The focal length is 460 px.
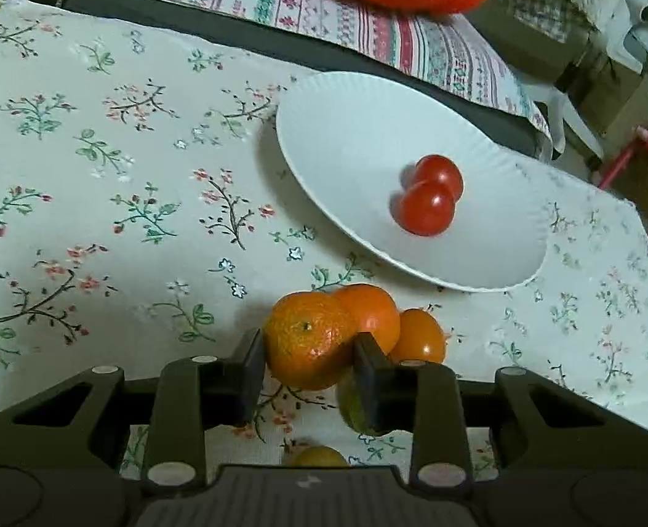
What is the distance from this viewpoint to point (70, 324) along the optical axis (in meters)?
0.187

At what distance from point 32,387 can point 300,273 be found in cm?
15.5

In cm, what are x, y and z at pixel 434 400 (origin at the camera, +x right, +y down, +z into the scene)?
(2.2, 2.8, 8.8)

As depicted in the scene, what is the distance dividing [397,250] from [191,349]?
0.137m

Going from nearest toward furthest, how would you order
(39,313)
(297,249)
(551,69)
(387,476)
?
(387,476)
(39,313)
(297,249)
(551,69)

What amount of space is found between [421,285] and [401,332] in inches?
2.54

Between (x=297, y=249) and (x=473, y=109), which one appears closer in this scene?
(x=297, y=249)

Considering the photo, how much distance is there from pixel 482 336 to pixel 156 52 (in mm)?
317

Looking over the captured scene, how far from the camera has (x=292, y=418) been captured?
0.206 metres

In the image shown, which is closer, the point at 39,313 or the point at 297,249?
the point at 39,313

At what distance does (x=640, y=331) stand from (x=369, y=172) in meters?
0.314

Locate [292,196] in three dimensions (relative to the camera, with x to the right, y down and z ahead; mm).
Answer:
(-21, -43, 295)

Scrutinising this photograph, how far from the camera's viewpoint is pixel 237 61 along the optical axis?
35.1 centimetres

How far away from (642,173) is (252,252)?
1.804 metres

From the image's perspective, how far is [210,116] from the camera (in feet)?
1.030

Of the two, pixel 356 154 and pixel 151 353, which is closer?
pixel 151 353

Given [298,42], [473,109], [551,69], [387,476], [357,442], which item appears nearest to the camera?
[387,476]

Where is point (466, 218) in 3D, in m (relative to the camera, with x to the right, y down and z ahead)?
(0.108, -0.033, 0.334)

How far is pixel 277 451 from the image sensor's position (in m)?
0.193

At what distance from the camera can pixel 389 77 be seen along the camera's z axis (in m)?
0.421

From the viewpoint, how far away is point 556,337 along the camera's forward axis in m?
0.315

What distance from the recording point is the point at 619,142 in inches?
68.95

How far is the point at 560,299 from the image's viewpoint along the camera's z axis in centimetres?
34.7
